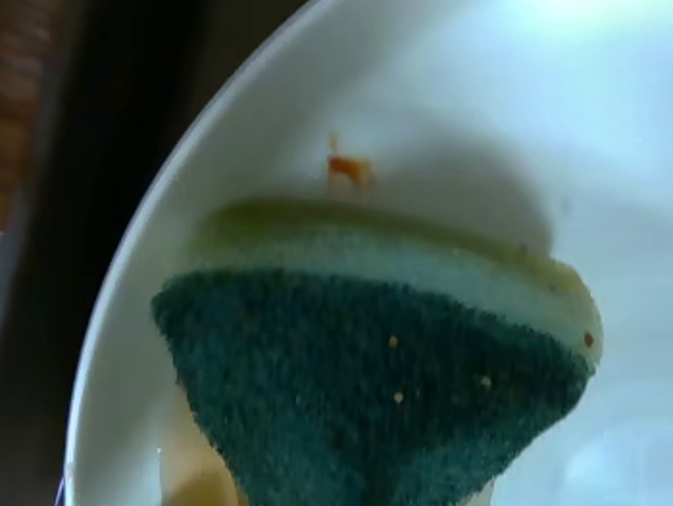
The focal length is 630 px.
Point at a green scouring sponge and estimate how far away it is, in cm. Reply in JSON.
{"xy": [385, 341], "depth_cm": 8.5}
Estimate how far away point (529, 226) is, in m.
0.099
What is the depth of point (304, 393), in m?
0.086
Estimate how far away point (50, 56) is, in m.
0.098
